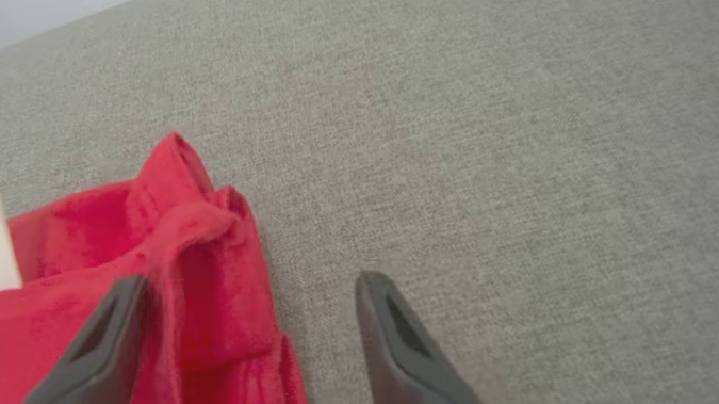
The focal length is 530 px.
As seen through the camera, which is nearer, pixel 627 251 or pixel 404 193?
pixel 627 251

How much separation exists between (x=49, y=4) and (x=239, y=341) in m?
0.457

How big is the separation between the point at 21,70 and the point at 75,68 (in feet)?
0.149

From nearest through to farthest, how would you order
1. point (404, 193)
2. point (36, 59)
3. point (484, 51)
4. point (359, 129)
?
point (404, 193)
point (359, 129)
point (484, 51)
point (36, 59)

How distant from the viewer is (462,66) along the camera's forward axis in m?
0.196

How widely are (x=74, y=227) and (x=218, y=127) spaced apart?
0.067 meters

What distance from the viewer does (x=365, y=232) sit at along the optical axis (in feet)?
0.489

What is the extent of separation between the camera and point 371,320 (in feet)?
0.322

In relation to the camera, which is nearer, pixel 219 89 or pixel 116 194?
pixel 116 194

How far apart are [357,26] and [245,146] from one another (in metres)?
0.079

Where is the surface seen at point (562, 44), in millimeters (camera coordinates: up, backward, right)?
(52, -198, 67)

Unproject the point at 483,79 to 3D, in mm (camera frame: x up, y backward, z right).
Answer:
(40, -190, 40)

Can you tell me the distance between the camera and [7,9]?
0.439m

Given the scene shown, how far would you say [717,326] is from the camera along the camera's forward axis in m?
0.121

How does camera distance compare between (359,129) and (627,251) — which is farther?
(359,129)

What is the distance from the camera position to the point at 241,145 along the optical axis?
0.598 feet

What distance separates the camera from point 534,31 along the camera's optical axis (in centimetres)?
20.6

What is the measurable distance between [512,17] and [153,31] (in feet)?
0.554

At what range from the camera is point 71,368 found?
76 millimetres

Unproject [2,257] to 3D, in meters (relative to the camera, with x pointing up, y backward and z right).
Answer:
(-0.013, -0.122, -0.092)

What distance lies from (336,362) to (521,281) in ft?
0.161

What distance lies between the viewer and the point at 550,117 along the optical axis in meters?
0.173

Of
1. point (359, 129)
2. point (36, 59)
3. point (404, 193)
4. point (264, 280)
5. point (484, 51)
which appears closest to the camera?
point (264, 280)
